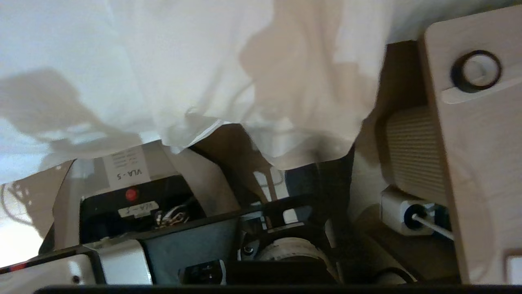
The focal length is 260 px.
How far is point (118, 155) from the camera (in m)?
0.657
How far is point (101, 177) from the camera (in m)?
0.658
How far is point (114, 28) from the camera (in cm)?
29.7
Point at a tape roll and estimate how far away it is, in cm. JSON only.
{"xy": [477, 66], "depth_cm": 35.6}
